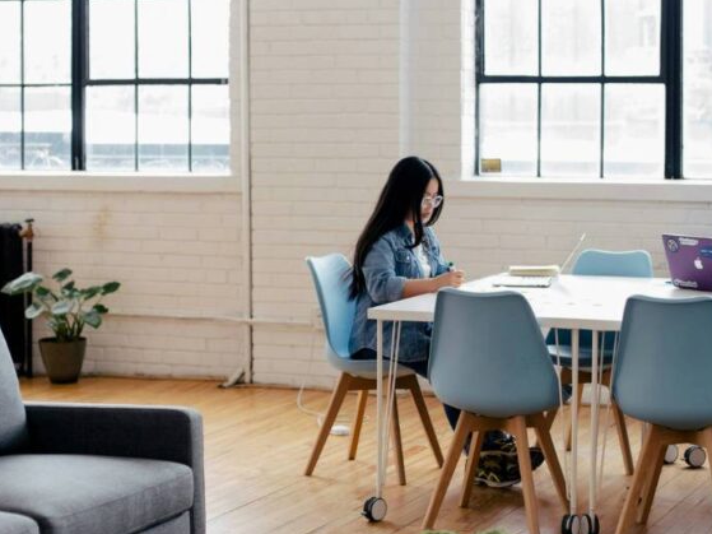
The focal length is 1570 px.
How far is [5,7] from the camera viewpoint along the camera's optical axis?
9.09m

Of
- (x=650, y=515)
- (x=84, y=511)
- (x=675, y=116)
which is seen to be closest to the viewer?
(x=84, y=511)

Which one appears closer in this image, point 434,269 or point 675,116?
point 434,269

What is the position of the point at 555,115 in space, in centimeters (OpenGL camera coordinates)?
(103, 78, -810)

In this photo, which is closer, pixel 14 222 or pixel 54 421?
pixel 54 421

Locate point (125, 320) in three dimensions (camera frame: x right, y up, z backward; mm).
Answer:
(-1287, -299, -8773)

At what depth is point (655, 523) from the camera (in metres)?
5.52

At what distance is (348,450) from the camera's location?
6.74 meters

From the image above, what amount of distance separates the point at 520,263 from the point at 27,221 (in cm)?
281

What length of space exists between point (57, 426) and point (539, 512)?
189cm

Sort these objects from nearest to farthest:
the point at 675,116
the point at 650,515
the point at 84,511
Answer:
the point at 84,511, the point at 650,515, the point at 675,116

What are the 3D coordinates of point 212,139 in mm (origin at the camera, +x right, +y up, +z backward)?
(-798, 706, -8707)

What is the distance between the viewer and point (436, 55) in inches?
316

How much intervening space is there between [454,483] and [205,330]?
9.21 feet

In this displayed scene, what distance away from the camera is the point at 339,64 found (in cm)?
805

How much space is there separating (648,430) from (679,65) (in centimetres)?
314

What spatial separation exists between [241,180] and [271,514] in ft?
9.76

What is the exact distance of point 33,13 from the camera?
9034 millimetres

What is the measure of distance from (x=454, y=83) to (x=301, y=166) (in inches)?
35.4

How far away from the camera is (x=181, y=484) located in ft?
14.5

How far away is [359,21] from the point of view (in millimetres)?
7989

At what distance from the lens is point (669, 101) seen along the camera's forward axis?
25.8ft

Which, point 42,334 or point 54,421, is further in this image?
point 42,334
